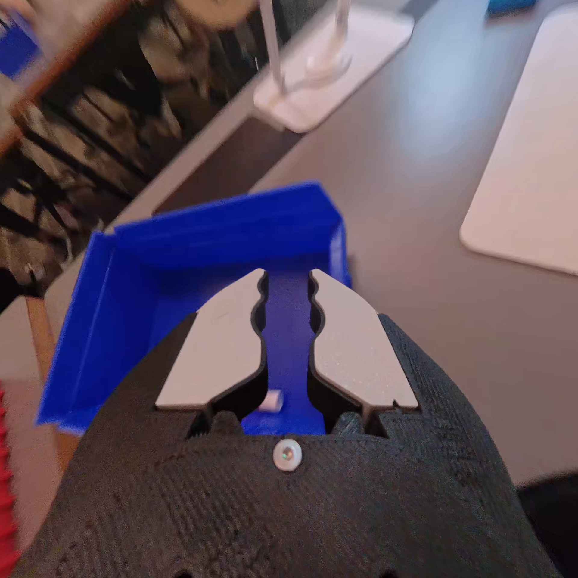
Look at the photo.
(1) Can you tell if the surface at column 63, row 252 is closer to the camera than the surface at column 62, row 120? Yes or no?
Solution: No
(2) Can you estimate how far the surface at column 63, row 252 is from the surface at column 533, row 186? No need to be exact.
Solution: 255 cm
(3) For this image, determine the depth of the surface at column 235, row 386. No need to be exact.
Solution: 7 cm
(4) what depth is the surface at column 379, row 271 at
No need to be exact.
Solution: 27 cm
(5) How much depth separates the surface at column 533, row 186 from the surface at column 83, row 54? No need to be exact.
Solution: 79 cm
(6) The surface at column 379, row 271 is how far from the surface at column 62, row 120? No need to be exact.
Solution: 195 cm
